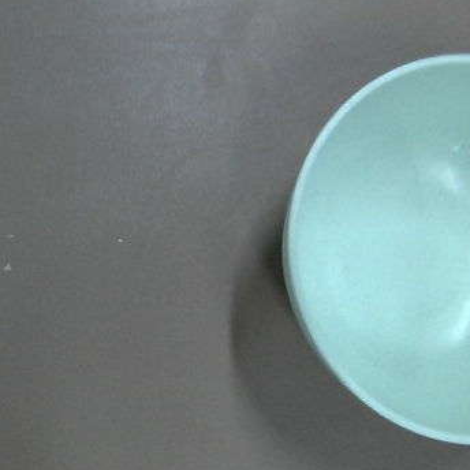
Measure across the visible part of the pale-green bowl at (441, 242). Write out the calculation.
Real span ≈ 13.2 cm
Edges: (442, 56), (442, 439)
Apparent span = 439 − 56 = 383 px
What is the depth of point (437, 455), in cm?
27.1
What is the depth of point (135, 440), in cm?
25.7
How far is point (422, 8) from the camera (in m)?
0.285
